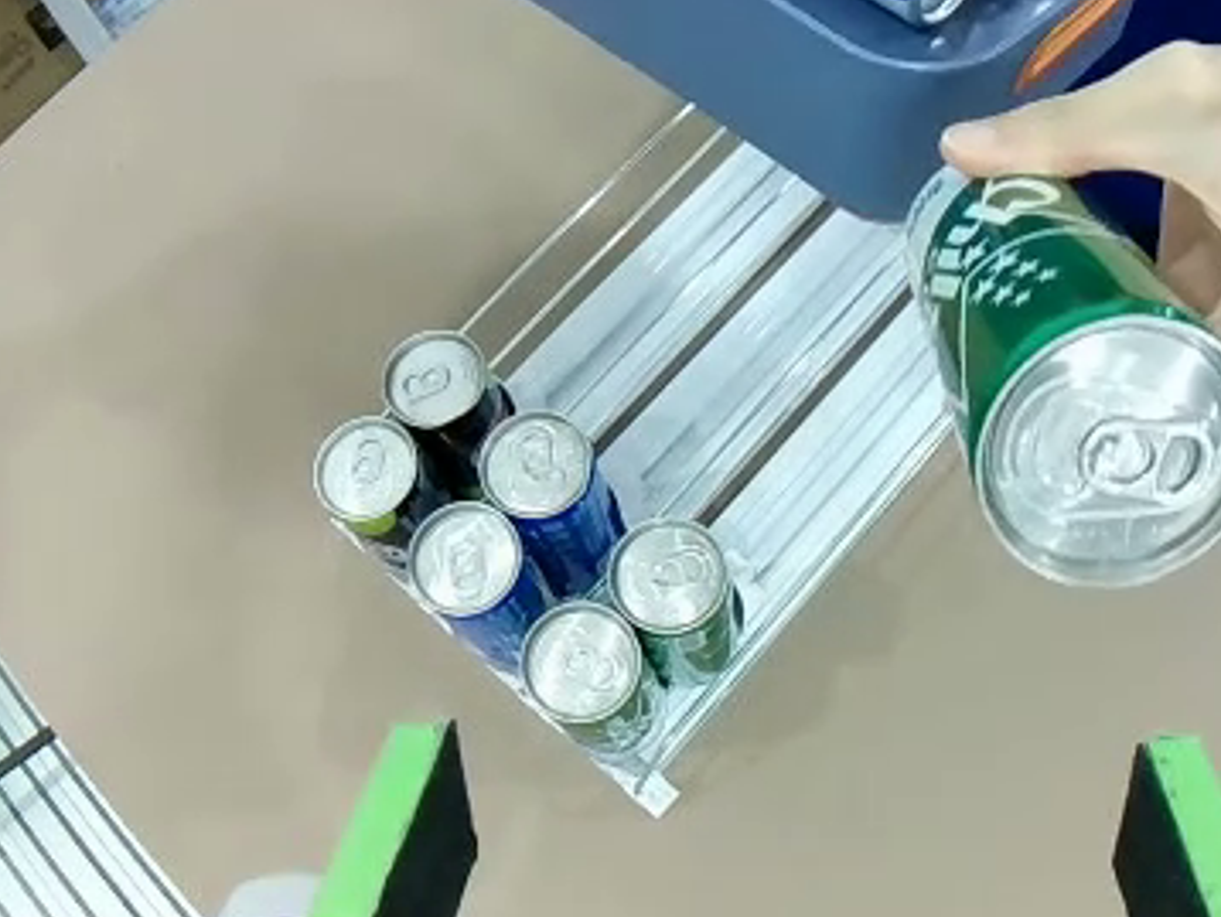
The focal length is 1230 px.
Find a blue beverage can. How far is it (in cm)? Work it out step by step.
Location: (547, 489)
Edge pixels: (516, 526), (598, 471)
Span in pixels = sqrt((598 - 516)^2 + (526 - 471)^2) = 99 px
Actual span: about 4.4 cm
Depth = focal length * actual span / span in pixels = 1230 * 4.4 / 99 = 54.7 cm
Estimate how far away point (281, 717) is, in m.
0.64
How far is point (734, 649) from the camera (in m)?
0.64
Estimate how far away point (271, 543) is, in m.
0.68
